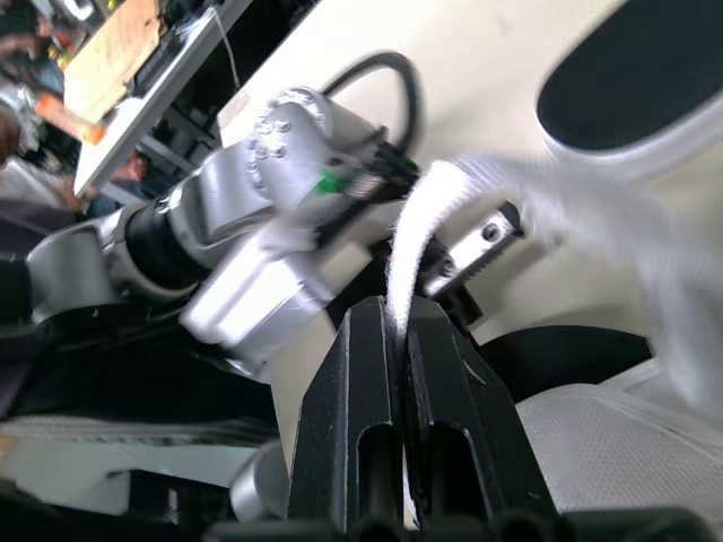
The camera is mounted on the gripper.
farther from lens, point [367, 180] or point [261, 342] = point [367, 180]
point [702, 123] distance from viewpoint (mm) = 174
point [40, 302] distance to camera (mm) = 252
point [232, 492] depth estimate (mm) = 419
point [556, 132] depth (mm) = 202
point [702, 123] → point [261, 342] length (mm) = 190
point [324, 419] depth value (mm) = 63
